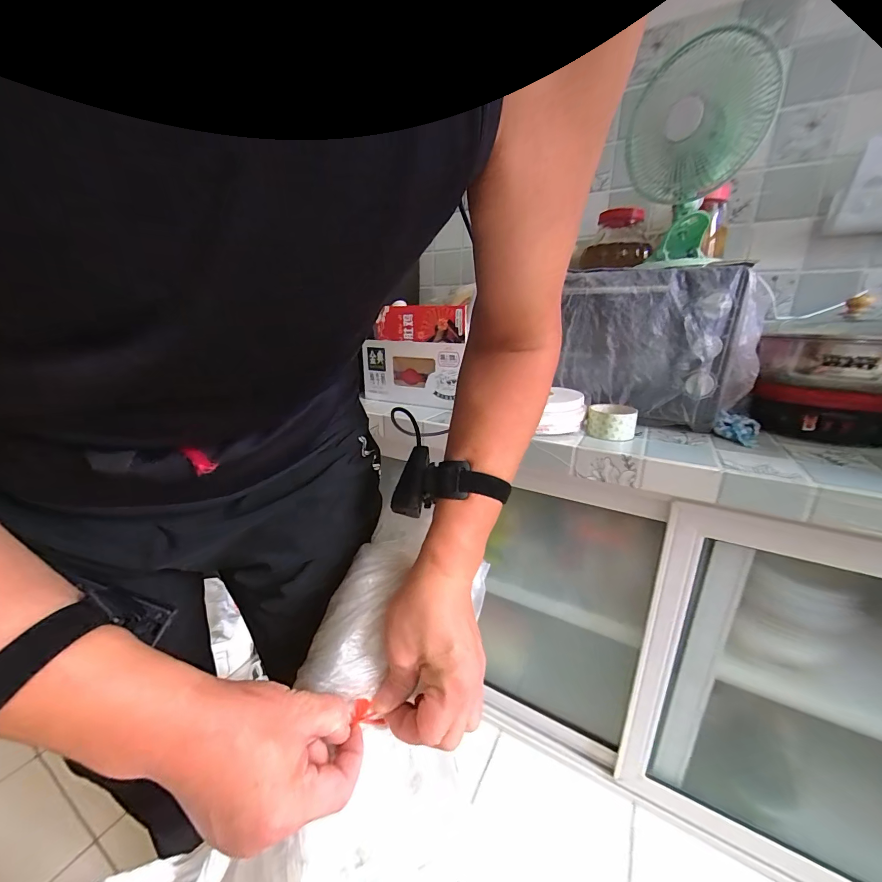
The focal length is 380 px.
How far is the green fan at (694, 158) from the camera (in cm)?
62.8
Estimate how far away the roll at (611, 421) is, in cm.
67.7
